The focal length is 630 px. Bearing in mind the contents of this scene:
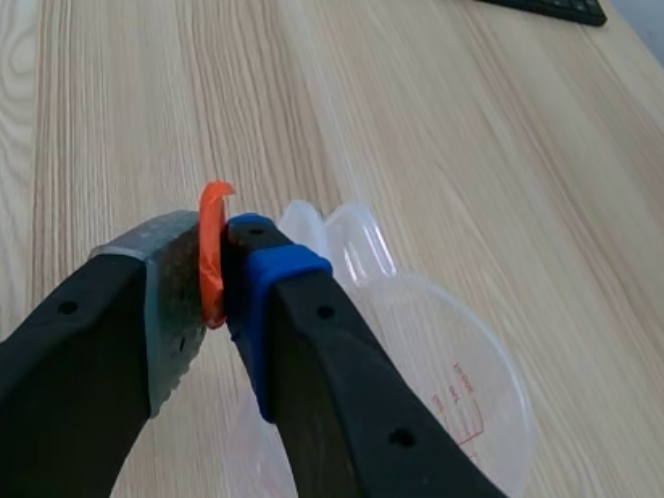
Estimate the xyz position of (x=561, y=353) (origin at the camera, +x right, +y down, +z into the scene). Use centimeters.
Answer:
(12.3, 5.6, 35.5)

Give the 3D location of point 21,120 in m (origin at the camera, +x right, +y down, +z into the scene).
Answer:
(-0.160, -0.067, 0.310)

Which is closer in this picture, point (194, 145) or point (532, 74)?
point (194, 145)

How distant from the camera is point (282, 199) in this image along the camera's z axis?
34.5 cm

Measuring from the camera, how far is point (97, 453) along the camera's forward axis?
9.0 centimetres

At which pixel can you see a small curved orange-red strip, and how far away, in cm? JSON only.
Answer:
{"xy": [215, 255], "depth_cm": 11.8}

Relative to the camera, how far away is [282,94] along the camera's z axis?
1.297 feet

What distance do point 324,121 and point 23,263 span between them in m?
0.203

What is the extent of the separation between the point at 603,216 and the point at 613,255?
33 millimetres

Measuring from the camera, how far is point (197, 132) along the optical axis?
0.350 m

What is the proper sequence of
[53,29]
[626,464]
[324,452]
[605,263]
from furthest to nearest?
[605,263] > [53,29] > [626,464] > [324,452]

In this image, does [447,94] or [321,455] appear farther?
[447,94]

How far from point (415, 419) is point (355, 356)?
0.013 metres

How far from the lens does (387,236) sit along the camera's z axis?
1.176 ft

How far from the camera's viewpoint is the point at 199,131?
351 mm

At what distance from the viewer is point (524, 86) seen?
50.8 cm

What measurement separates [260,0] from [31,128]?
0.209m

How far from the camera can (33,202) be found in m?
0.286

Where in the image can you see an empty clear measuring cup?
[427,394]
